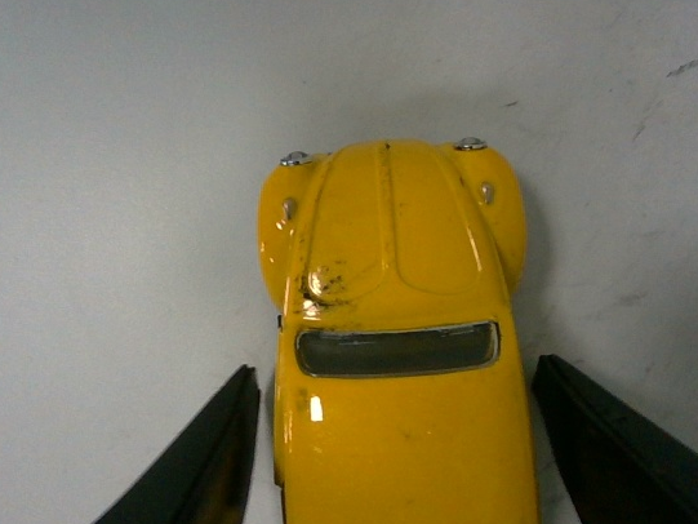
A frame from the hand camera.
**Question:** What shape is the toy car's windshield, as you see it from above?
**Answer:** It is a wide, narrow rectangle with rounded corners.

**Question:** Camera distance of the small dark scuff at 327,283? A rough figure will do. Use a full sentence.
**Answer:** The small dark scuff at 327,283 has a depth from the camera of 0.08 m.

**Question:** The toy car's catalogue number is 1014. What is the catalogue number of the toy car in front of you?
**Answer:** 1014

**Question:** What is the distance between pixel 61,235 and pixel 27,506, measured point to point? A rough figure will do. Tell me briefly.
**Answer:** Straight-line distance, pixel 61,235 to pixel 27,506: 0.06 m.

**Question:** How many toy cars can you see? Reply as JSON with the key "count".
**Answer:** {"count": 1}

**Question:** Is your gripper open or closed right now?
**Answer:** It is open.

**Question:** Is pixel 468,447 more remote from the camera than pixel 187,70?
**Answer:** No.

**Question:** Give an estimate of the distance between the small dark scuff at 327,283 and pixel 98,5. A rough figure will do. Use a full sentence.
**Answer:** A straight line from the small dark scuff at 327,283 to pixel 98,5 would be 0.09 m long.

